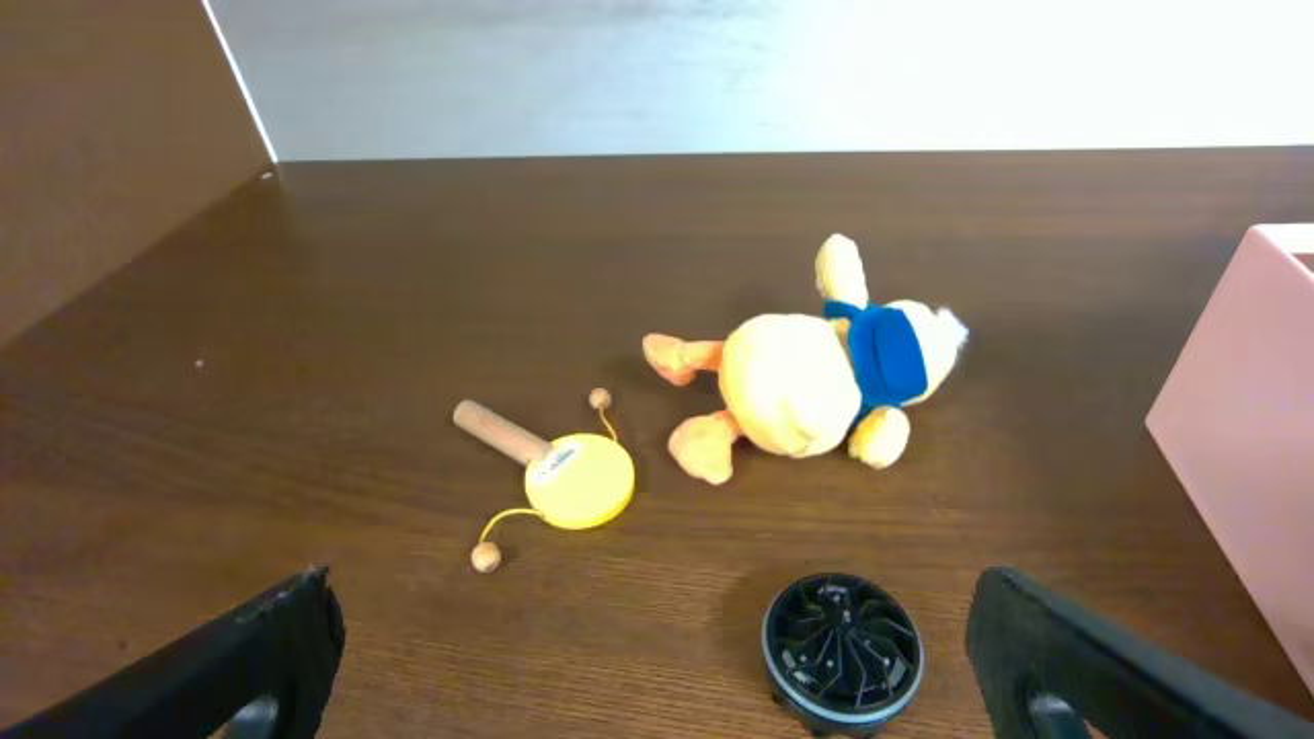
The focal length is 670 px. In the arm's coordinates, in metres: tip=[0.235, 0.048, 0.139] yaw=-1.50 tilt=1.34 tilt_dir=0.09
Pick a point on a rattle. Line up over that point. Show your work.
Rattle: at (582, 464)
Where the gripper would land: below the picture
Offset right in the picture ≈ -0.047 m
Offset up in the picture ≈ 0.159 m
Picture right, in the arm's axes = (cos(yaw), sin(yaw)) = (cos(-1.50), sin(-1.50)) = (0.071, -0.997)
Picture up, in the arm's axes = (-sin(yaw), cos(yaw)) = (0.997, 0.071)
Move = offset right * picture right + offset up * picture up = -0.047 * (0.071, -0.997) + 0.159 * (0.997, 0.071) = (0.155, 0.058) m
New position = tip + move = (0.235, 0.048) + (0.155, 0.058) = (0.390, 0.106) m
Distance to move = sqrt(0.155^2 + 0.058^2) = 0.165 m
Lined up before moving (within 0.02 m)? 0.165 >= 0.02, so no
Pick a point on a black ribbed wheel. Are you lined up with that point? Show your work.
Black ribbed wheel: at (842, 643)
Where the gripper would land: below the picture
Offset right in the picture ≈ 0.050 m
Offset up in the picture ≈ 0.060 m
Picture right, in the arm's axes = (cos(yaw), sin(yaw)) = (cos(-1.50), sin(-1.50)) = (0.071, -0.997)
Picture up, in the arm's axes = (-sin(yaw), cos(yaw)) = (0.997, 0.071)
Move = offset right * picture right + offset up * picture up = 0.050 * (0.071, -0.997) + 0.060 * (0.997, 0.071) = (0.063, -0.046) m
New position = tip + move = (0.235, 0.048) + (0.063, -0.046) = (0.298, 0.002) m
Distance to move = sqrt(0.063^2 + (-0.046)^2) = 0.078 m
Lined up (within 0.02 m)? 0.078 >= 0.02, so no
